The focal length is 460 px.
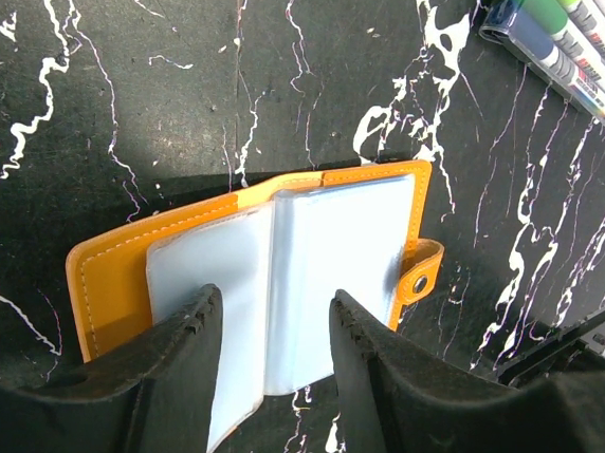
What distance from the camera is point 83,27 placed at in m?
0.114

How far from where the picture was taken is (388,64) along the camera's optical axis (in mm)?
179

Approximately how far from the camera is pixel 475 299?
30.0cm

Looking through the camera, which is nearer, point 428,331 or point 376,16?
point 376,16

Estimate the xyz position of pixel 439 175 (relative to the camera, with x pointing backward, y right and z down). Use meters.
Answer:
(-0.225, 0.066, -0.024)

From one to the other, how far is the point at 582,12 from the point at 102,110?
215mm

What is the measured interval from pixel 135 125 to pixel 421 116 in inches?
4.84

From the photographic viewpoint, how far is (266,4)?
141 mm

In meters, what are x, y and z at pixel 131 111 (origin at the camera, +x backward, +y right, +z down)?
(-0.129, -0.049, -0.033)

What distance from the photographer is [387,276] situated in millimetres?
208

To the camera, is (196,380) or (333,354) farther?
(333,354)

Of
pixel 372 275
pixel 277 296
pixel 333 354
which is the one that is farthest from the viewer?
pixel 372 275

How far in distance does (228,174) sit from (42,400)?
12.0 cm

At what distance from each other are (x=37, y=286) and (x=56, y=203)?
0.088 ft

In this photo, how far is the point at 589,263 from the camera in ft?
1.305

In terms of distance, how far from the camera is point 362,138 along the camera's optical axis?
0.186 metres

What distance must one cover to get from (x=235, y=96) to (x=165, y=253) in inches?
2.15

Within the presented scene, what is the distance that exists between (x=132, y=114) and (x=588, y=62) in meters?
0.227

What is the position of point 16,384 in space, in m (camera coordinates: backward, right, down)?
(-0.139, -0.092, 0.051)

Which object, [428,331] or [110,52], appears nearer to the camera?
[110,52]

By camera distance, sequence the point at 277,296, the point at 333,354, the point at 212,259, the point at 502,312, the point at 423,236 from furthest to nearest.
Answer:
1. the point at 502,312
2. the point at 423,236
3. the point at 277,296
4. the point at 212,259
5. the point at 333,354

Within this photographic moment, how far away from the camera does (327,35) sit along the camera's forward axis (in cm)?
15.8

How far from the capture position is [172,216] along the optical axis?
5.32 inches
